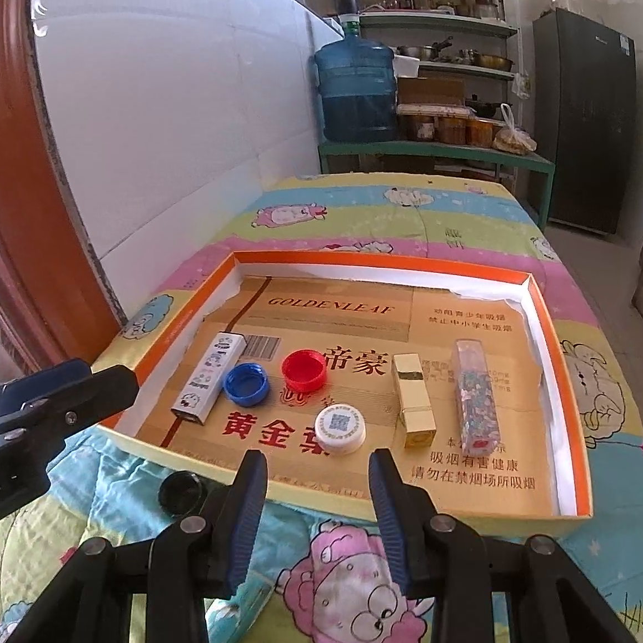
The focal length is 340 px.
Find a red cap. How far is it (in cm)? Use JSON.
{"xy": [303, 369], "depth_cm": 23.7}
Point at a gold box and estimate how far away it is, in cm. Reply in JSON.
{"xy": [418, 417], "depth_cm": 18.7}
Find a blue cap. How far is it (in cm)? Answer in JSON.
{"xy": [245, 384], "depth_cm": 23.5}
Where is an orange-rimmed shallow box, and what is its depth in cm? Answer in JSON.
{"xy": [362, 309], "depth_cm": 28.8}
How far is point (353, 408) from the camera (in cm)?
20.3
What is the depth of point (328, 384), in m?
0.23
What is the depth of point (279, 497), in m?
0.17
